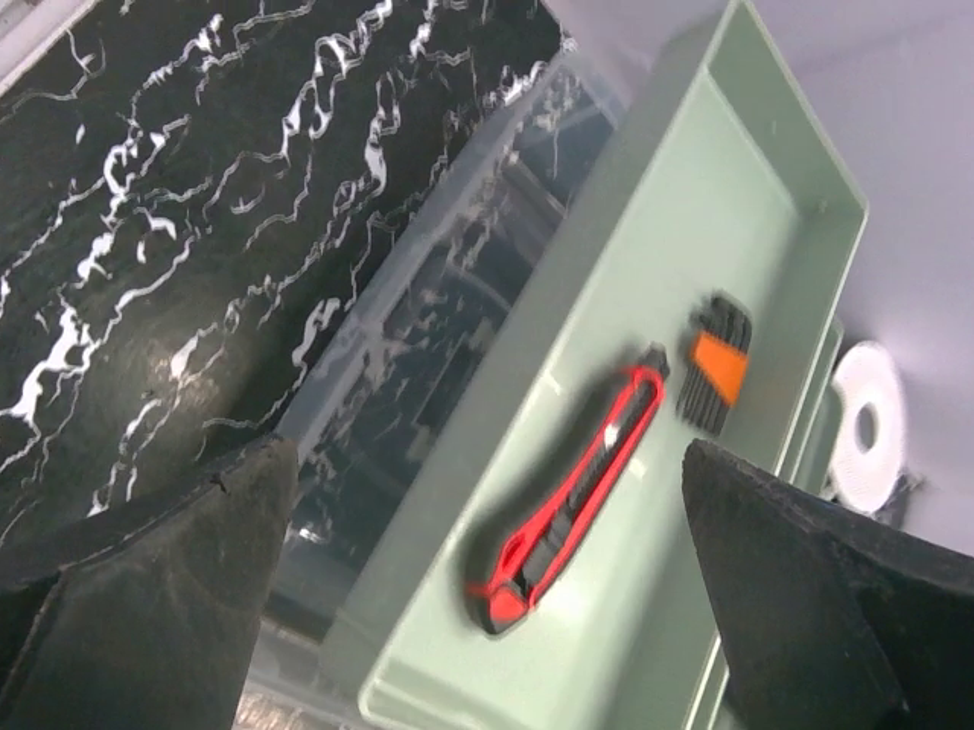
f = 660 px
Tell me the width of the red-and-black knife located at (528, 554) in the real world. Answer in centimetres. Somewhere near 3.1 cm.
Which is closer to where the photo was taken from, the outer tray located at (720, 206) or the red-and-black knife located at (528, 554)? That's the red-and-black knife.
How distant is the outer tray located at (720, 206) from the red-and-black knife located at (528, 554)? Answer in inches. Just about 9.3 in.
